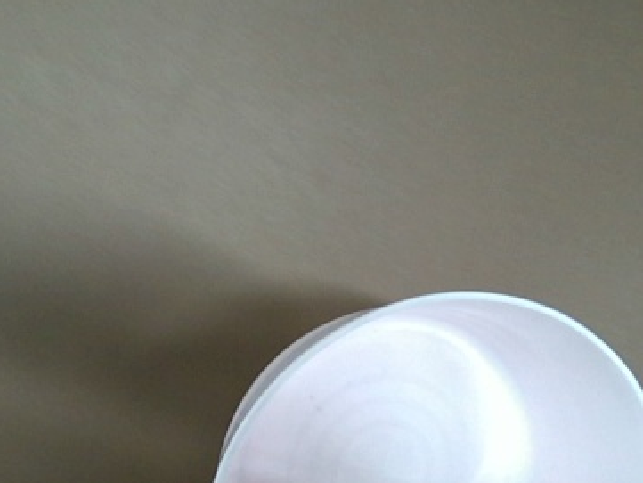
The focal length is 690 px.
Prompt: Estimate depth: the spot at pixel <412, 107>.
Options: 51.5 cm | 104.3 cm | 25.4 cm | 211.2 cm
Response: 25.4 cm

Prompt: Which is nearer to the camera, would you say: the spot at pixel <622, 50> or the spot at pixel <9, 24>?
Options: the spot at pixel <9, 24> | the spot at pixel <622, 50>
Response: the spot at pixel <9, 24>

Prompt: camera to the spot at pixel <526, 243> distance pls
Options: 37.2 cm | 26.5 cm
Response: 26.5 cm

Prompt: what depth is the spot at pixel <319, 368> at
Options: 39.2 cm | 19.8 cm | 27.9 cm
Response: 19.8 cm

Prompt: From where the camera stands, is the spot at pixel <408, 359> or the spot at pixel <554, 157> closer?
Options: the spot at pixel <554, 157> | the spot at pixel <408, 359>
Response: the spot at pixel <408, 359>

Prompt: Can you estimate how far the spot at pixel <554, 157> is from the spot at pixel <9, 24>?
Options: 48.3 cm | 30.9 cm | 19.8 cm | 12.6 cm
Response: 19.8 cm

